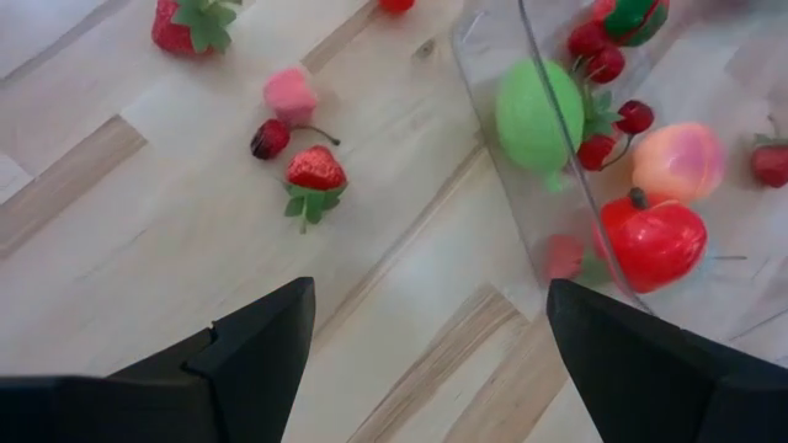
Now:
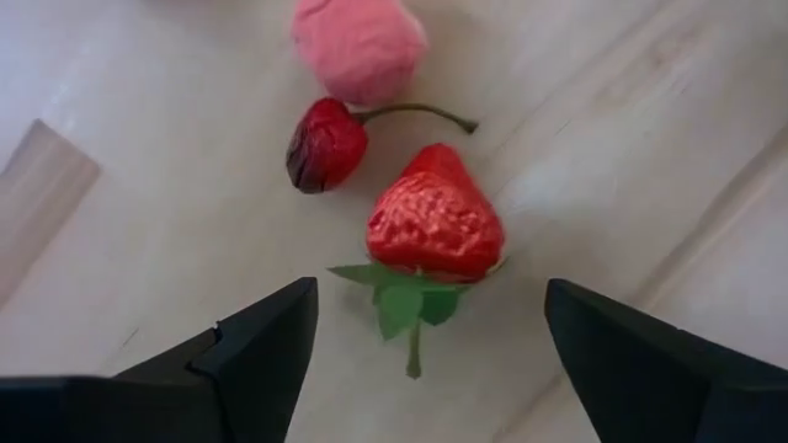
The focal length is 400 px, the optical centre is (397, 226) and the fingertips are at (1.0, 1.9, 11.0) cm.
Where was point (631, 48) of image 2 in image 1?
[405, 120]
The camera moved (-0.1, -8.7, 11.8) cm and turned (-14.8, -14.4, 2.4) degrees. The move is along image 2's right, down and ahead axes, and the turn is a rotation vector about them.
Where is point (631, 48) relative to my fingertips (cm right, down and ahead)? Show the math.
Same point in image 1: (405, 120)
Lens distortion: small
Corrected for the turn = (405, 120) rotated by (14.8, 14.4, -2.4) degrees = (508, -12)
Parallax in x = 508 - 631 = -123 px
Pixels from centre = 508 - 397 = 111 px
Depth = (focal length * move right - pixels from centre * move ahead) / parallax = (400 * (-0.1) - 111 * 11.8) / (-123) = (-40 - 1309.8) / (-123) = -1349.8 / (-123) = 11.0 cm
Right of the camera = (x - centre x) * depth / focal length = (631 - 397) * 11.0 / 400 = 6.4 cm
Down from the camera = (y - centre y) * depth / focal length = (48 - 226) * 11.0 / 400 = -4.9 cm
From the fingertips = (right, down, depth) - fingertips = (6.4, -4.9, 11.0) - (1.0, 1.9, 11.0) = (5.4, -6.8, 0.0) cm
Would closing now pinch that exact spot? no
